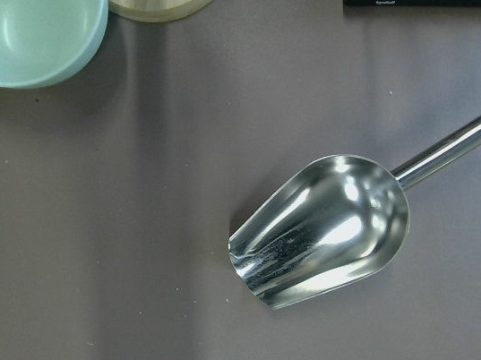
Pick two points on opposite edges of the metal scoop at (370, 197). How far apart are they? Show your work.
Real size ≈ 22.0 cm
Edge pixels: (249, 288), (477, 117)
Apparent size = √((477 - 249)² + (288 - 117)²) = 285 px
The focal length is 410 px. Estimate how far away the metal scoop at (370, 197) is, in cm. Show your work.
Depth = focal length × real size / apparent size = 410 × 22.0 / 285 = 31.6 cm
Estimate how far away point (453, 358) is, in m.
0.36
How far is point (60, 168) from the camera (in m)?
0.35
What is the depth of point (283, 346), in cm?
35.8
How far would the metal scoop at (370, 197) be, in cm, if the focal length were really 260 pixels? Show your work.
Depth = focal length × real size / apparent size = 260 × 22.0 / 285 = 20.1 cm
